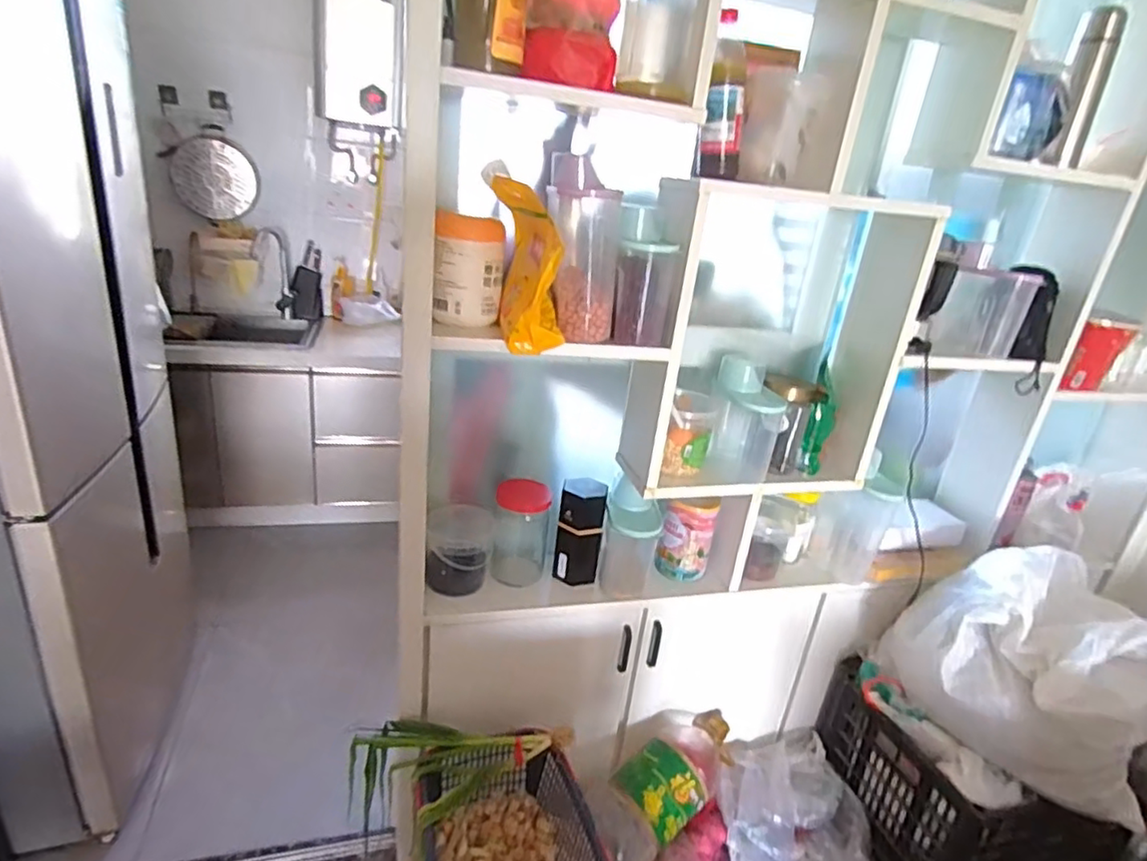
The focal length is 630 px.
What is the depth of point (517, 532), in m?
1.11
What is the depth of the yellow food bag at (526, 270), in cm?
88.8
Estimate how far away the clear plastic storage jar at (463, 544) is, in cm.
111.8
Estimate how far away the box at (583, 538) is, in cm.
115.0
